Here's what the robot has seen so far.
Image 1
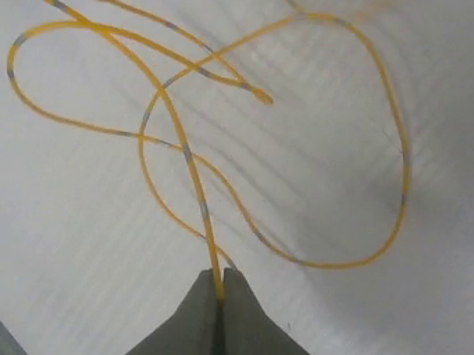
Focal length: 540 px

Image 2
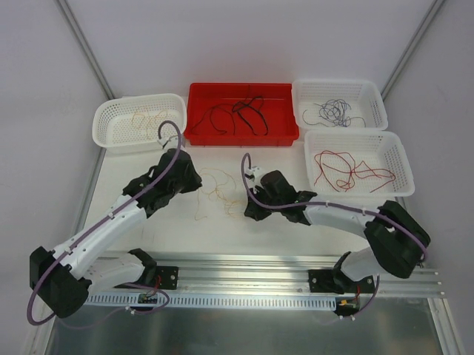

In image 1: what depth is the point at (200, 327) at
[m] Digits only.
0.100
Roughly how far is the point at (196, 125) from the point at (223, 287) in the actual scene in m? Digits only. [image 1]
0.079
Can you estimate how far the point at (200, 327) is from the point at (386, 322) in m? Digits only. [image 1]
0.093
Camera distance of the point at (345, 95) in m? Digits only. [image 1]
0.175
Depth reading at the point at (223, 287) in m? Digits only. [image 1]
0.131
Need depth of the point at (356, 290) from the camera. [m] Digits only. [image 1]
0.176
